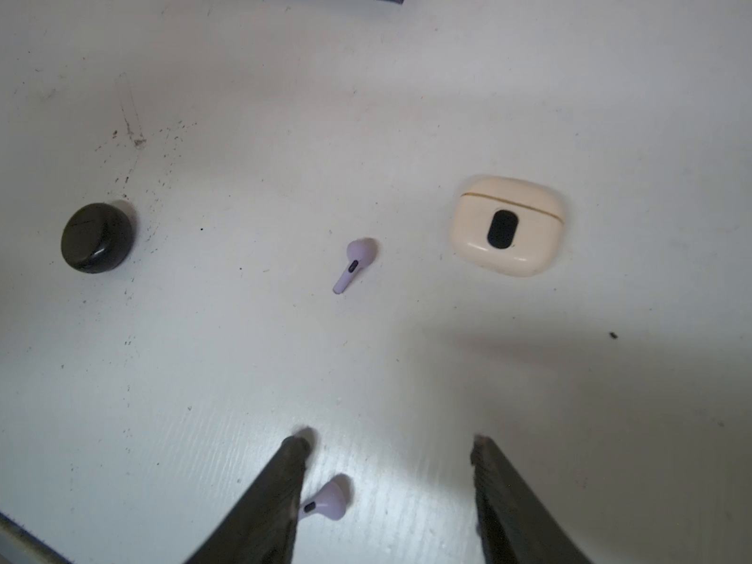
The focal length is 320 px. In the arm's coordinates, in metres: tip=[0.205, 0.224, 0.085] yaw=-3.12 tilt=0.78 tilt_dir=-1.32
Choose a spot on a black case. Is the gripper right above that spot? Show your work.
Black case: pixel (97, 238)
Where the gripper would land: (418, 425)
Gap right in the picture ≈ -0.221 m
Gap up in the picture ≈ 0.109 m
Picture right, in the arm's axes = (cos(yaw), sin(yaw)) = (cos(-3.12), sin(-3.12)) = (-1.000, -0.022)
Picture up, in the arm's axes = (-sin(yaw), cos(yaw)) = (0.022, -1.000)
Move = gap right × picture right + gap up × picture up = -0.221 × (-1.000, -0.022) + 0.109 × (0.022, -1.000) = (0.223, -0.104) m
New position = tip + move = (0.205, 0.224) + (0.223, -0.104) = (0.428, 0.120) m
Distance to move = √(0.223² + (-0.104)²) = 0.246 m
Lined up (within 0.02 m)? 0.246 ≥ 0.02, so no
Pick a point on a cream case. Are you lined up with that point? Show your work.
Cream case: pixel (508, 225)
Where the gripper would land: (418, 425)
Gap right in the picture ≈ 0.050 m
Gap up in the picture ≈ 0.089 m
Picture right, in the arm's axes = (cos(yaw), sin(yaw)) = (cos(-3.12), sin(-3.12)) = (-1.000, -0.022)
Picture up, in the arm's axes = (-sin(yaw), cos(yaw)) = (0.022, -1.000)
Move = gap right × picture right + gap up × picture up = 0.050 × (-1.000, -0.022) + 0.089 × (0.022, -1.000) = (-0.048, -0.090) m
New position = tip + move = (0.205, 0.224) + (-0.048, -0.090) = (0.157, 0.134) m
Distance to move = √((-0.048)² + (-0.090)²) = 0.102 m
Lined up (within 0.02 m)? 0.102 ≥ 0.02, so no
